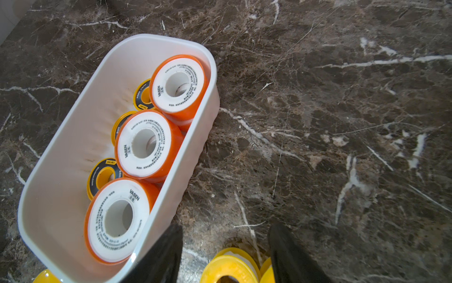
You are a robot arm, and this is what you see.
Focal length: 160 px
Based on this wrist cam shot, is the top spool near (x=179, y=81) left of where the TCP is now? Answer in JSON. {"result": true}
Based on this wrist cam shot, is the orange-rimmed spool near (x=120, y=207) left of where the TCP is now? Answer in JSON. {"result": true}
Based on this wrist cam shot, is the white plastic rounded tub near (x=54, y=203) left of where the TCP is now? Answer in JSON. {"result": true}
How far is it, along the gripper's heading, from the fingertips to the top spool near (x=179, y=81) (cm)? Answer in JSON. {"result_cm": 14}
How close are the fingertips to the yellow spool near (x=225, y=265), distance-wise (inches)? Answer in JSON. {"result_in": 3}
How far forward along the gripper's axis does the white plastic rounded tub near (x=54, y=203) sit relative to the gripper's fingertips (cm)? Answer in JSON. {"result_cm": 7}
